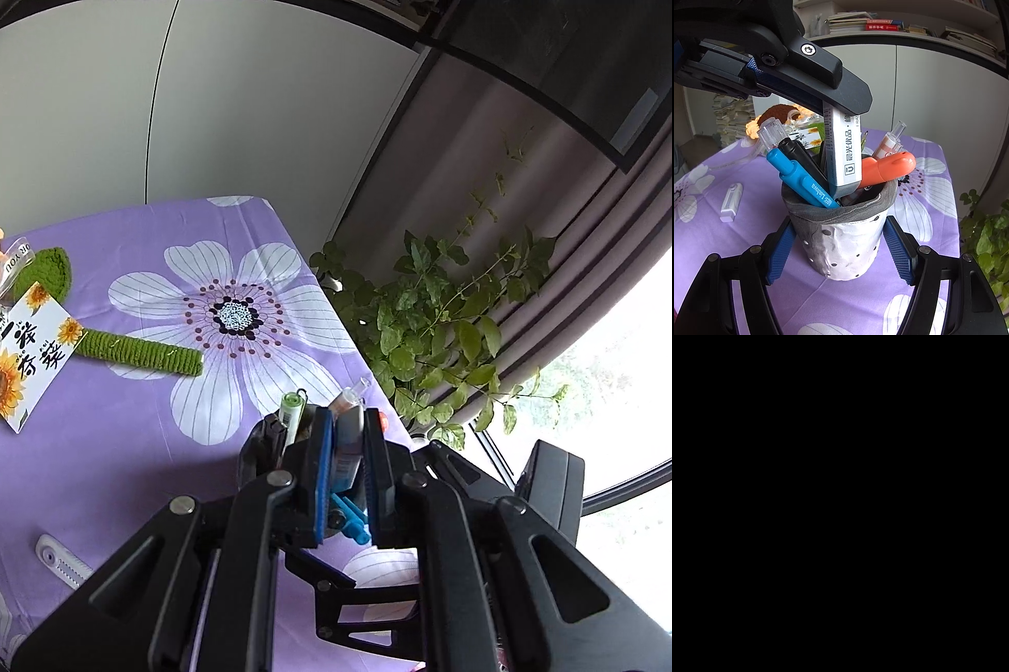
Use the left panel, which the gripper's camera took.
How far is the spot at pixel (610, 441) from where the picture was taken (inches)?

29.5

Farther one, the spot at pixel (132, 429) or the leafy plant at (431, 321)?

leafy plant at (431, 321)

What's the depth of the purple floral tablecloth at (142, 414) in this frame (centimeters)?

21.4

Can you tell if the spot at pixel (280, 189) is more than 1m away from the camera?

no

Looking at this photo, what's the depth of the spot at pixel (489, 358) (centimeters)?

65.7

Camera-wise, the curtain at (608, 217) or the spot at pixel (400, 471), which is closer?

spot at pixel (400, 471)

